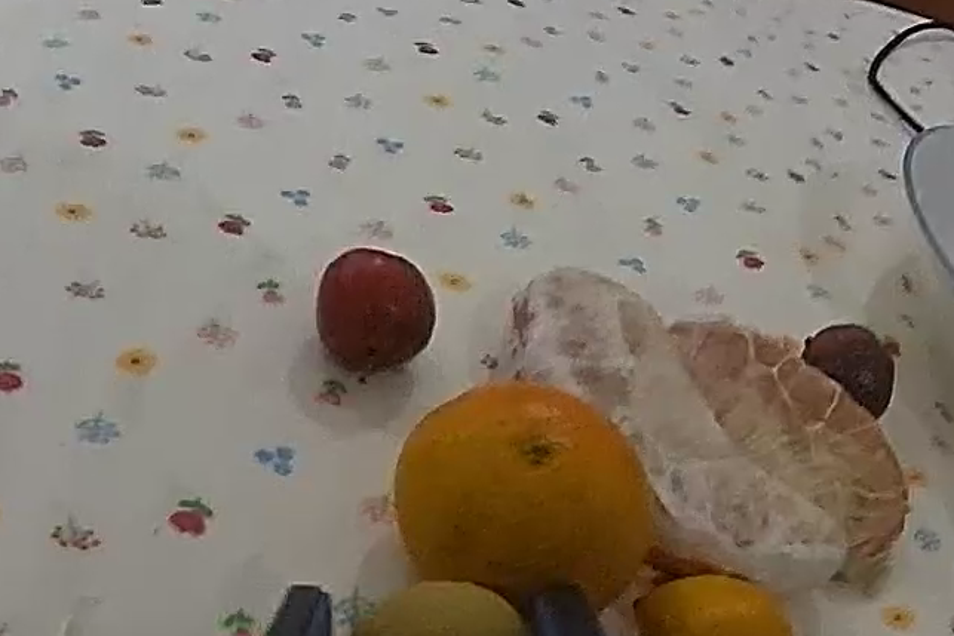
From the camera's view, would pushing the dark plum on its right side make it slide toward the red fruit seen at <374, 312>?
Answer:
yes
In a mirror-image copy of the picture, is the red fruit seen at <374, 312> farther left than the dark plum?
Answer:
no
